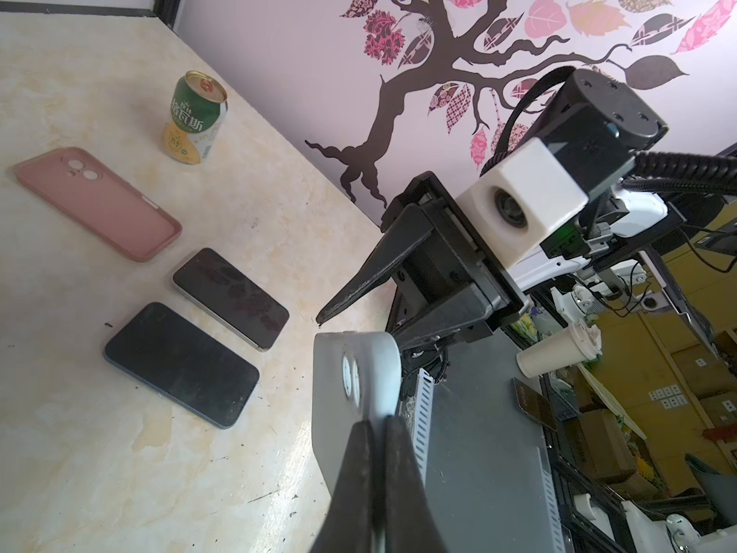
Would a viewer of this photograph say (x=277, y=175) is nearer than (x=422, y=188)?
No

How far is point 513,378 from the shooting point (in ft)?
2.63

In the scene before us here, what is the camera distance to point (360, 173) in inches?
30.79

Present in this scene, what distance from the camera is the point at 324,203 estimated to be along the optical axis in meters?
0.67

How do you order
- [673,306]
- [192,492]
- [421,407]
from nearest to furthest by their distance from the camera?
[192,492], [421,407], [673,306]

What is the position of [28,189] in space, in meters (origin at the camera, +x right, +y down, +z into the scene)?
(-0.364, -0.088, 0.334)

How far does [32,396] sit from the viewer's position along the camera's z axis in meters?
0.27

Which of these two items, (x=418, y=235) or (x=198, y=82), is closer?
(x=418, y=235)

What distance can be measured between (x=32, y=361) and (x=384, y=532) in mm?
360

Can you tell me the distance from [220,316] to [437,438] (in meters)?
0.40

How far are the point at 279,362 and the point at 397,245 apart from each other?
1.008 feet

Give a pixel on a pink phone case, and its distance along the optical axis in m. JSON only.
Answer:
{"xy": [97, 203], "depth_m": 0.367}

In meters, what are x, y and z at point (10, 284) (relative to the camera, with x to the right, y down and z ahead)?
(-0.327, 0.007, 0.288)

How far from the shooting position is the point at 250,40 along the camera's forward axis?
2.222 feet

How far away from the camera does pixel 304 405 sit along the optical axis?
41.6 centimetres

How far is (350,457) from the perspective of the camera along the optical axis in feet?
0.26

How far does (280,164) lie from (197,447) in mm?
496

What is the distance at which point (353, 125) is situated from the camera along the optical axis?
723 mm
